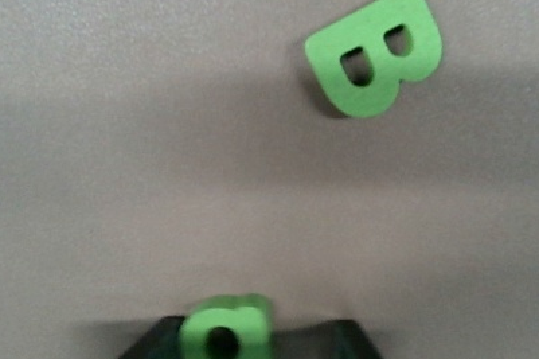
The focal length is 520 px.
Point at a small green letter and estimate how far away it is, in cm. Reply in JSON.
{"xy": [226, 348], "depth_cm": 14.9}
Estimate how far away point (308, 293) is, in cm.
14.8
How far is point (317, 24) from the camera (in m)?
0.134
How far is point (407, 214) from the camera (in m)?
0.144
